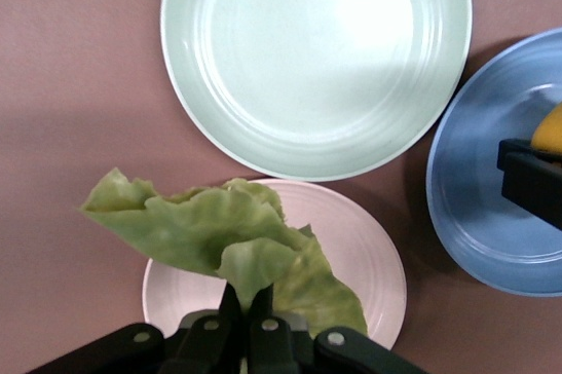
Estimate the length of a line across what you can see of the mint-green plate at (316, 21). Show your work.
True size ≈ 19.8 cm
Edge pixels: (162, 43), (469, 43)
Size in the image = 469 - 162 = 307 px
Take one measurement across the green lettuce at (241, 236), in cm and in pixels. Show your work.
True size ≈ 3.5 cm
Edge pixels: (219, 276), (269, 188)
Size in the image = √((269 - 219)² + (276 - 188)²) = 101 px
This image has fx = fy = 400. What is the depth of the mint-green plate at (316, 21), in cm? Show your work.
Depth = focal length × true size / size in the image = 400 × 19.8 / 307 = 25.8 cm
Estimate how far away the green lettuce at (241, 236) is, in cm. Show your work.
Depth = focal length × true size / size in the image = 400 × 3.5 / 101 = 13.9 cm
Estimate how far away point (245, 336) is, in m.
0.127
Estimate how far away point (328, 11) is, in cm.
27.0
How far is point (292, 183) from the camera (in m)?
0.277
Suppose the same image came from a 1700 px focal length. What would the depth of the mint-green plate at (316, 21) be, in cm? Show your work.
Depth = focal length × true size / size in the image = 1700 × 19.8 / 307 = 109.6 cm
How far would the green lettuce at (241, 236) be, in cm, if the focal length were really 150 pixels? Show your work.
Depth = focal length × true size / size in the image = 150 × 3.5 / 101 = 5.2 cm
